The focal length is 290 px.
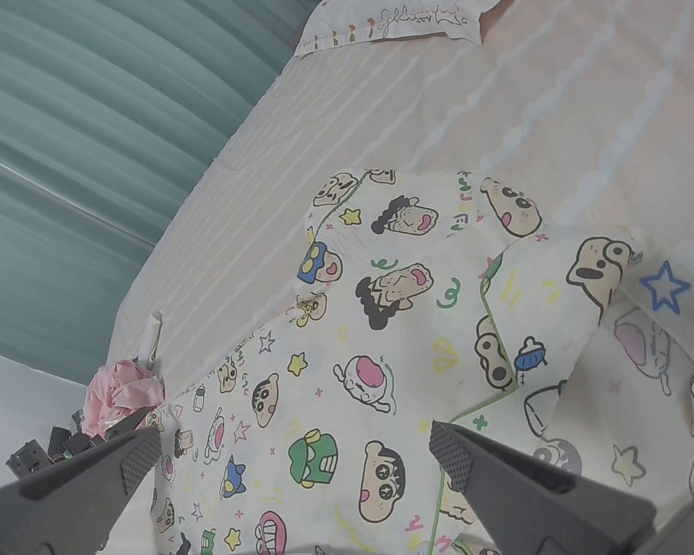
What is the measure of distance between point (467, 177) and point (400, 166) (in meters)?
0.095

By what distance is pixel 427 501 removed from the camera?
0.138 m

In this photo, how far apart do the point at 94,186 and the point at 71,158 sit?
0.189 m

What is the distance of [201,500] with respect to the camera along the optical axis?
0.819 ft

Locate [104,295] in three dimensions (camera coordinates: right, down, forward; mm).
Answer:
(-1513, 102, 1398)

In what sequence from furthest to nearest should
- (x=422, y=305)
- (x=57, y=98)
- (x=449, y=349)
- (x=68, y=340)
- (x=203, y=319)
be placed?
(x=68, y=340) → (x=57, y=98) → (x=203, y=319) → (x=422, y=305) → (x=449, y=349)

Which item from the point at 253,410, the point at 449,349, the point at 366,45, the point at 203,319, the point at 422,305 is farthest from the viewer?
the point at 366,45

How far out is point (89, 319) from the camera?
1.443 m

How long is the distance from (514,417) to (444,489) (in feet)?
0.176

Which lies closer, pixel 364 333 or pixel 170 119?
pixel 364 333

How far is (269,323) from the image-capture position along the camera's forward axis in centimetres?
30.2

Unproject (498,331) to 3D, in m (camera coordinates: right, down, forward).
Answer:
(0.087, 0.029, 0.157)

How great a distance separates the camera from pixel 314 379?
0.779 feet

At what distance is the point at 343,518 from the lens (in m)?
0.161

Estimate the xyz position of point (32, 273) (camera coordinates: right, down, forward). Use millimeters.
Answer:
(-1873, -47, 1083)

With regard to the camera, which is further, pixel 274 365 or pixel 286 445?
pixel 274 365

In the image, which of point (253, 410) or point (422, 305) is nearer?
point (422, 305)

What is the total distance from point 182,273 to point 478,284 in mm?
694

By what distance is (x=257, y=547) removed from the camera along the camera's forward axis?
0.179 metres

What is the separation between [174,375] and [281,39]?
4.893 ft

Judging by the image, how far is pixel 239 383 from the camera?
0.297 metres

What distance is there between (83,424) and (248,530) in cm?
48.7

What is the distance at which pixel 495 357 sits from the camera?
15.8 centimetres
